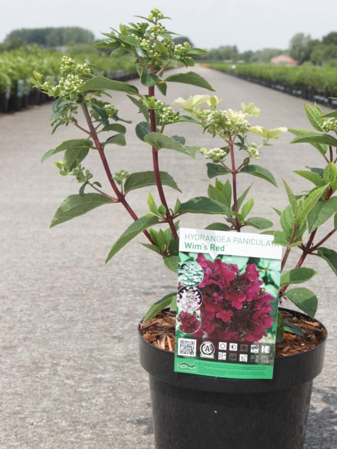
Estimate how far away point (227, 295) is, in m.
1.687
